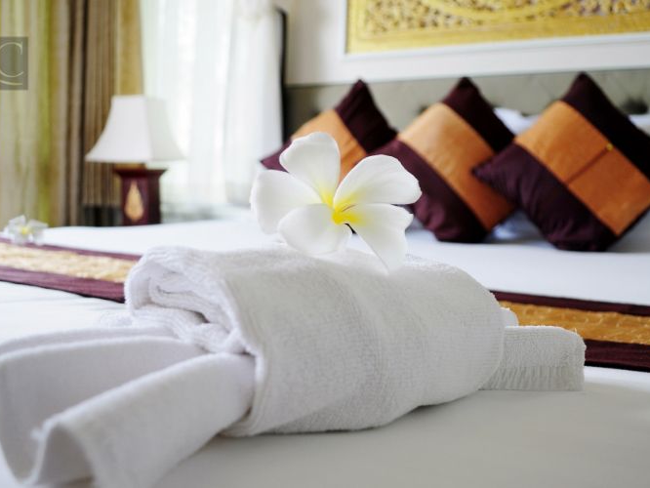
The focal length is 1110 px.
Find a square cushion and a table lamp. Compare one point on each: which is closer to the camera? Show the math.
Square cushion: pixel (585, 171), depth ≈ 265.5 cm
Table lamp: pixel (137, 146), depth ≈ 344.7 cm
Comparison: 265.5 < 344.7
Closer: square cushion
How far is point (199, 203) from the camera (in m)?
3.79
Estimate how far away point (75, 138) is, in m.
3.62
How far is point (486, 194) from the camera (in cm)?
276.8
